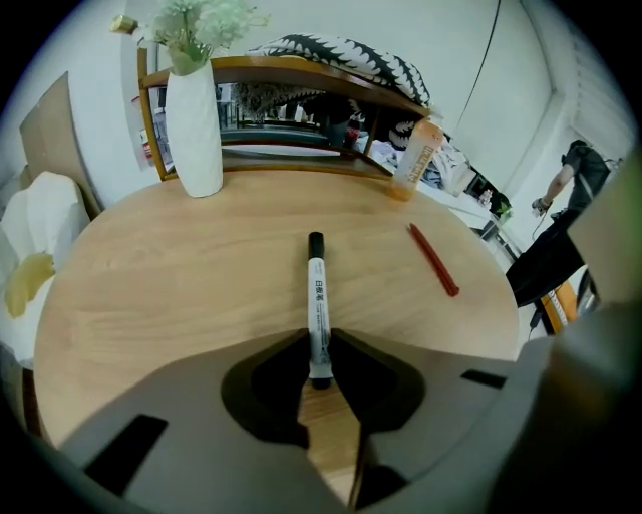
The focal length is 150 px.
| point (315, 198) distance from viewpoint | 10 in |
| sensor-to-point (294, 172) distance | 12 in |
| straight-line distance the red pen at (433, 258) to the marker at (317, 291) | 8 in |
| range to the marker at (317, 291) | 5 in |
| farther from viewpoint the orange bottle at (415, 161) vs the red pen at (433, 258) | the orange bottle |
